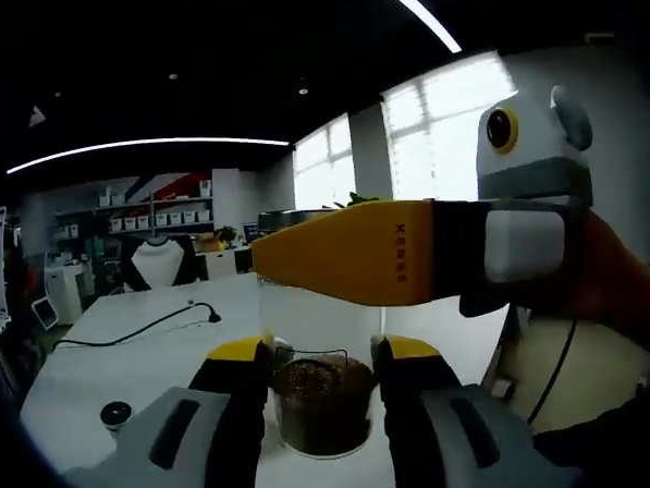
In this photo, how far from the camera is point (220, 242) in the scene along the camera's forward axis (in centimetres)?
284.1

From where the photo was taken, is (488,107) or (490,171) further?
(488,107)

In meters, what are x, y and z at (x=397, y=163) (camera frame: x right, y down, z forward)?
(0.887, -0.967, 2.559)

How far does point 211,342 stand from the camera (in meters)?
0.435

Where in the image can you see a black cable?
(136,332)

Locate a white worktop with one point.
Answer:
(110,358)

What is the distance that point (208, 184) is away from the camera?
4524mm

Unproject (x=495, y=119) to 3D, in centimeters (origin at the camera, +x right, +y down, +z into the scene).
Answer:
(9.7, -6.9, 8.7)

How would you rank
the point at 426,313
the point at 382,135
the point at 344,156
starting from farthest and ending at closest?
the point at 344,156 > the point at 382,135 > the point at 426,313

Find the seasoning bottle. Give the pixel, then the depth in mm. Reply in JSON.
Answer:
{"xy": [320, 403], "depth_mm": 81}

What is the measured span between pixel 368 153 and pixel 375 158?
141 mm

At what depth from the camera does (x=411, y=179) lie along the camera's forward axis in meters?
2.446

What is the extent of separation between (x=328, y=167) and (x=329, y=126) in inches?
27.45

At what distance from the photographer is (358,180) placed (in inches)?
119.06

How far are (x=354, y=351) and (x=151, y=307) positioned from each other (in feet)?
2.850

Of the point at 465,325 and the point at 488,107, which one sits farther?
the point at 488,107

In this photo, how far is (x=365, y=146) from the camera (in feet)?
9.305

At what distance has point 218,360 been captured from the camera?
0.083 metres

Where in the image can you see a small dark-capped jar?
(114, 416)

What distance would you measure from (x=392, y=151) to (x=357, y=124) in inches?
28.26

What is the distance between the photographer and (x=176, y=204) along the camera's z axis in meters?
4.160
